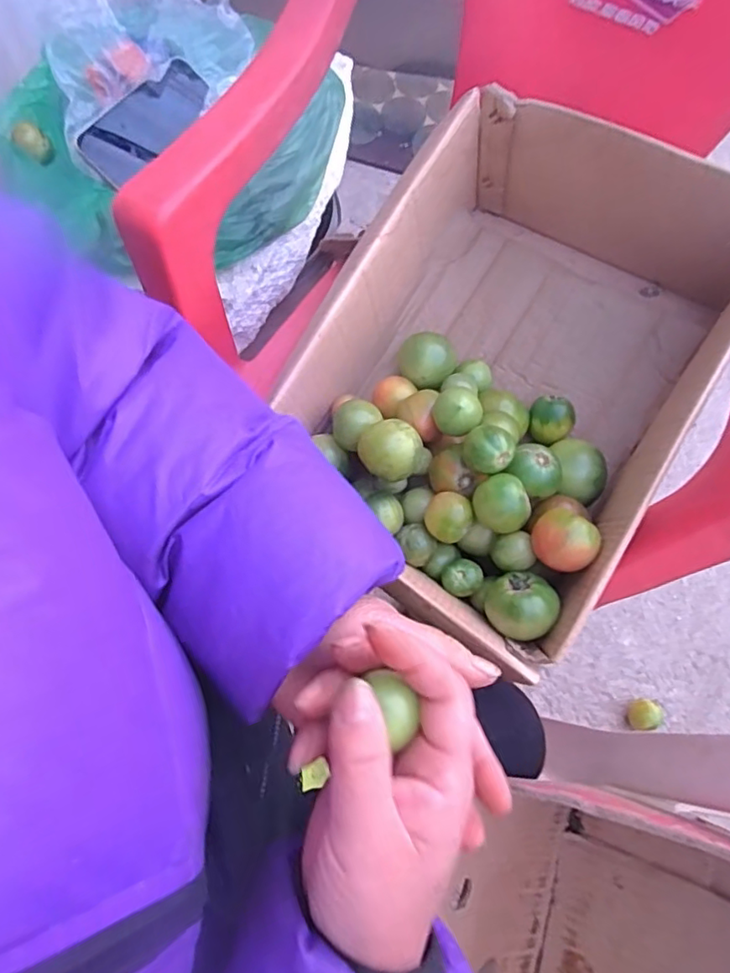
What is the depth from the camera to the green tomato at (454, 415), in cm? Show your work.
Opposite edges: (431, 412), (483, 412)
Physical size across the view ≈ 4.6 cm
Size in the image = 483 − 431 = 52 px
Focal length ≈ 580 px
Distance from the camera = focal length × physical size / size in the image = 580 × 4.6 / 52 = 51.3 cm
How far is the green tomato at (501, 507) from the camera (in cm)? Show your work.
Opposite edges: (502, 472), (502, 535)
Physical size across the view ≈ 5.2 cm
Size in the image = 535 − 472 = 63 px
Distance from the camera = focal length × physical size / size in the image = 580 × 5.2 / 63 = 47.9 cm
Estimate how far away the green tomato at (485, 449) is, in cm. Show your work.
Opposite edges: (461, 449), (515, 449)
Physical size across the view ≈ 4.6 cm
Size in the image = 515 − 461 = 54 px
Distance from the camera = focal length × physical size / size in the image = 580 × 4.6 / 54 = 49.4 cm
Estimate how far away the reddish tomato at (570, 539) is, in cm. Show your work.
Opposite edges: (530, 539), (601, 539)
Physical size across the view ≈ 5.7 cm
Size in the image = 601 − 530 = 71 px
Distance from the camera = focal length × physical size / size in the image = 580 × 5.7 / 71 = 46.6 cm
